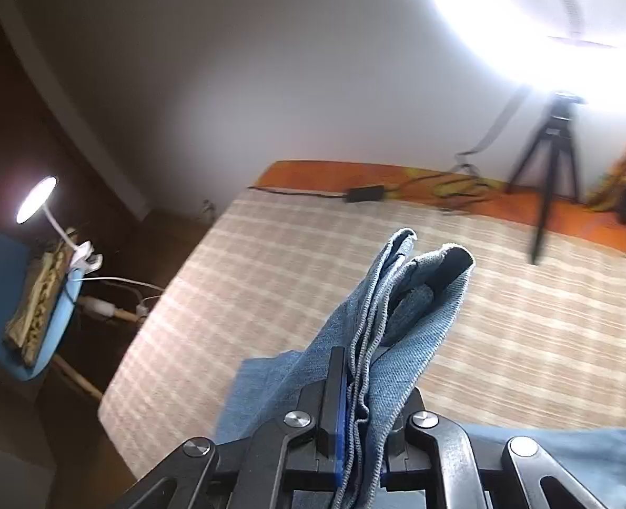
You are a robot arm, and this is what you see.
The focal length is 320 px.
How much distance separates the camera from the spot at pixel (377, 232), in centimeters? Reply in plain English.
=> In this image, the depth of the spot at pixel (377, 232) is roughly 43 centimeters.
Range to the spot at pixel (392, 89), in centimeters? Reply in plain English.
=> The spot at pixel (392, 89) has a depth from the camera of 40 centimeters.
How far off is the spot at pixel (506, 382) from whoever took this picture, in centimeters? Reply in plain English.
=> The camera sees the spot at pixel (506, 382) at a depth of 25 centimeters.
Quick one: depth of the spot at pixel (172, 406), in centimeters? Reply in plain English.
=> In camera coordinates, the spot at pixel (172, 406) has a depth of 39 centimeters.
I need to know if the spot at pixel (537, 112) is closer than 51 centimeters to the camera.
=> Yes
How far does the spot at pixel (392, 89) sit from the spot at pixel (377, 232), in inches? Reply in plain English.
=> The distance separating the spot at pixel (377, 232) and the spot at pixel (392, 89) is roughly 8 inches.
